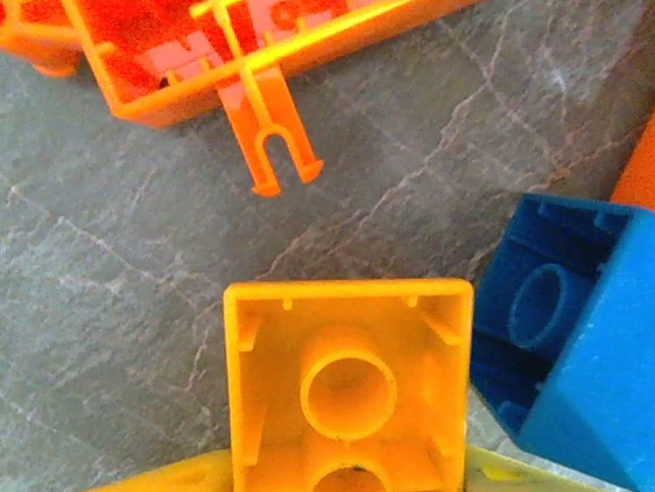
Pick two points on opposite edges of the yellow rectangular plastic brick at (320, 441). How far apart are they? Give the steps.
Real size: about 3.2 cm
Edge pixels: (232, 441), (464, 441)
Size in pixels = 464 - 232 = 232 px
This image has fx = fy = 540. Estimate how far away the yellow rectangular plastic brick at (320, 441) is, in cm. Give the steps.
Distance = focal length * real size / size in pixels = 540 * 3.2 / 232 = 7.4 cm
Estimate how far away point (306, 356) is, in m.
0.08
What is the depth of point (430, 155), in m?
0.09
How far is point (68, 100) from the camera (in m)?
0.08
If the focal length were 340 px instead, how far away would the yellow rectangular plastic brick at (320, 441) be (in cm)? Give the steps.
Distance = focal length * real size / size in pixels = 340 * 3.2 / 232 = 4.7 cm
